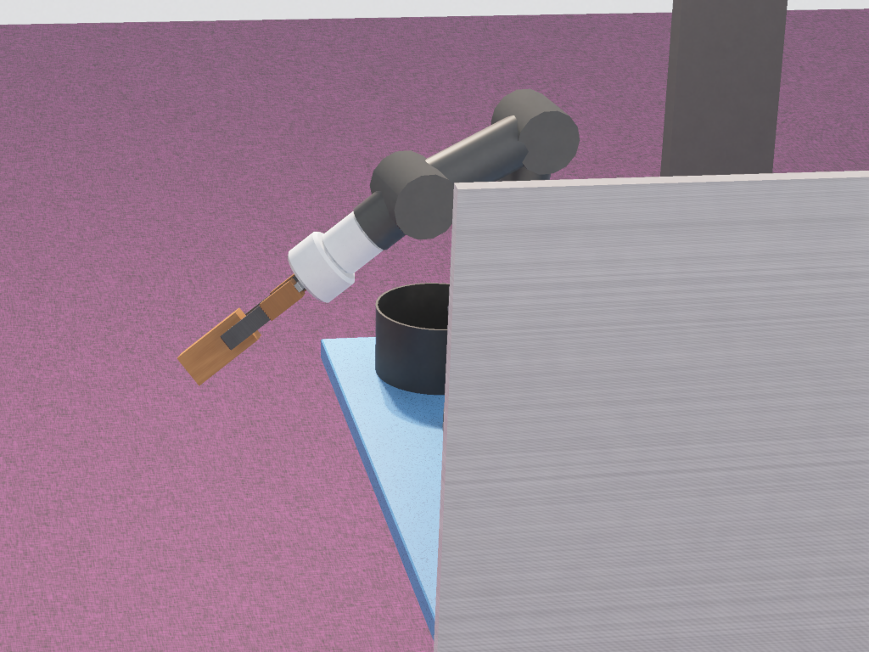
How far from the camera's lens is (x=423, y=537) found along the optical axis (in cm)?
344.1

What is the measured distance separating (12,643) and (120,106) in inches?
114.66

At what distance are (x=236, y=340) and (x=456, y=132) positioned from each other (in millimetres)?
4005

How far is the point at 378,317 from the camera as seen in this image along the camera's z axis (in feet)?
12.622

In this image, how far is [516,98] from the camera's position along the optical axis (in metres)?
3.584

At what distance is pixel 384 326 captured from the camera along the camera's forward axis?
3836 mm

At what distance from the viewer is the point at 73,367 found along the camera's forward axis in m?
5.968

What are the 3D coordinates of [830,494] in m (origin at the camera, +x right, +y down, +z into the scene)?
(0.443, 0.189, 3.211)

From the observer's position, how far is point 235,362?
6.022 metres

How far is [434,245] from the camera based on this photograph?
21.990ft

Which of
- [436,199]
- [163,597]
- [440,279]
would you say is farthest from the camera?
[440,279]

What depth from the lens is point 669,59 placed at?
632.1cm

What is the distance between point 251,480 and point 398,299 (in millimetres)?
1629

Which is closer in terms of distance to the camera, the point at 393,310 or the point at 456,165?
the point at 456,165

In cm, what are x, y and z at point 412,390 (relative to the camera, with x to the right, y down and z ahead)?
(-3.0, 8.6, 383.6)

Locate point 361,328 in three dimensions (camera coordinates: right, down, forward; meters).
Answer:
(-0.158, 0.005, 6.224)

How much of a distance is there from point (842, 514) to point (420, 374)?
780mm

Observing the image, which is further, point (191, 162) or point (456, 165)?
point (191, 162)

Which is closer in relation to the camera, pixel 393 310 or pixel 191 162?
pixel 393 310

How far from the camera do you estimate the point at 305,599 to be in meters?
5.063

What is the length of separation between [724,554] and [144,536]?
87.59 inches

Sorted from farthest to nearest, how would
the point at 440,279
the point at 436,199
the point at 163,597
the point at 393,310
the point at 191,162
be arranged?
the point at 191,162 → the point at 440,279 → the point at 163,597 → the point at 393,310 → the point at 436,199

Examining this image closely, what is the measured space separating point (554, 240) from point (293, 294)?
1.777 feet
